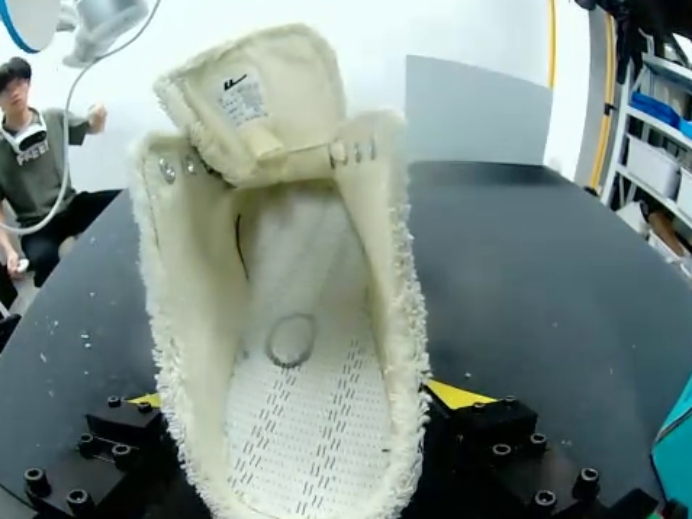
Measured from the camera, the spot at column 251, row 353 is 4.9 inches away.
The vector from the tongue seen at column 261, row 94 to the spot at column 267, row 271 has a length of 3.9 inches.
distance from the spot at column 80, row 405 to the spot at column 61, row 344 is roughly 2.3 inches
